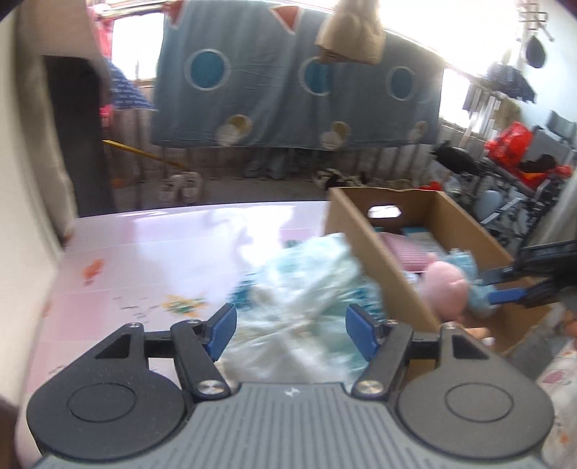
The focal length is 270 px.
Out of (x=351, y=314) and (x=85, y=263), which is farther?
(x=85, y=263)

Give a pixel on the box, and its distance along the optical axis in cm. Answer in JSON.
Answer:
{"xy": [363, 260], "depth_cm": 37.7}

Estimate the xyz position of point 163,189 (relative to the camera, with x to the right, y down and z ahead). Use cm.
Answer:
(-67.4, -28.4, 127.2)

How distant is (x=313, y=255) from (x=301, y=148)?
1310 mm

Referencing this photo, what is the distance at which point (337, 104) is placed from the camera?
1.36 m

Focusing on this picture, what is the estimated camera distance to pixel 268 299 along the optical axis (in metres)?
0.31

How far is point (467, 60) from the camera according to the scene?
132.2cm

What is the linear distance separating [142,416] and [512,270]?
1.195ft

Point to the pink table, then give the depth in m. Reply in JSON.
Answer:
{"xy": [143, 253], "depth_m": 0.439}

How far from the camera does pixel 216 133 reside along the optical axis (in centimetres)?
132.7

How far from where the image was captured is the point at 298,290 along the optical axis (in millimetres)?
296

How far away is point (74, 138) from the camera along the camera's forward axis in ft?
1.58

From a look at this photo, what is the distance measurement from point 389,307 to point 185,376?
30.3 centimetres

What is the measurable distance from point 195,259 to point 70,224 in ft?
1.06

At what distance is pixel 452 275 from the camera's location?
0.40m

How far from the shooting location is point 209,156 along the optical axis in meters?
1.48

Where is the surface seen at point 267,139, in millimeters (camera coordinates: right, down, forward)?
(-143, -589, 1425)

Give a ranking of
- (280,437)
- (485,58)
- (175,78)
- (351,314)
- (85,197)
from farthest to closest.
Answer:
(485,58) → (175,78) → (85,197) → (351,314) → (280,437)

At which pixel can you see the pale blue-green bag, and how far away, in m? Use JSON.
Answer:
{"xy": [306, 288], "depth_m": 0.296}

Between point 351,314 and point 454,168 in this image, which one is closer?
point 351,314
